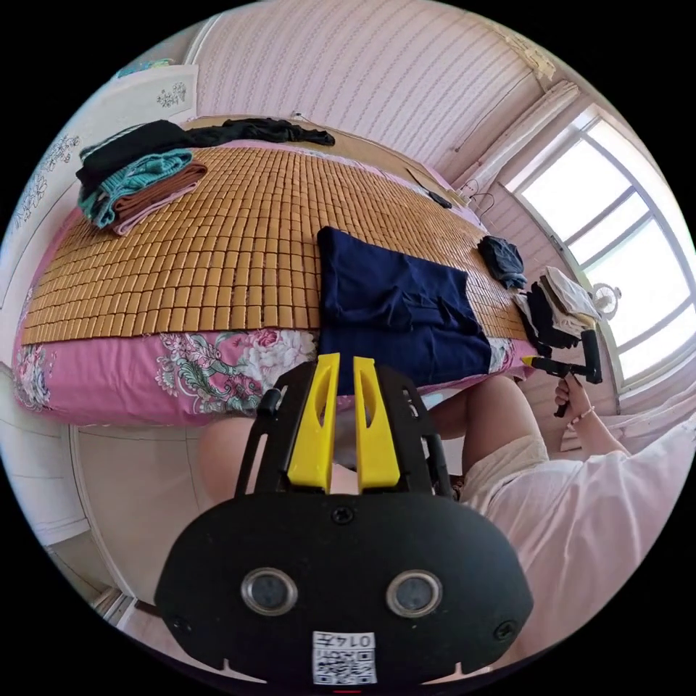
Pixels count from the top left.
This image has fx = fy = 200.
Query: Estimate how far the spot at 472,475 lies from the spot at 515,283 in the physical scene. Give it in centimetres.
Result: About 115.7 centimetres
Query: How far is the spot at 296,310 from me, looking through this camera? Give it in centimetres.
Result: About 37.4 centimetres
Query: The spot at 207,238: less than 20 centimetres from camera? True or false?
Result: False
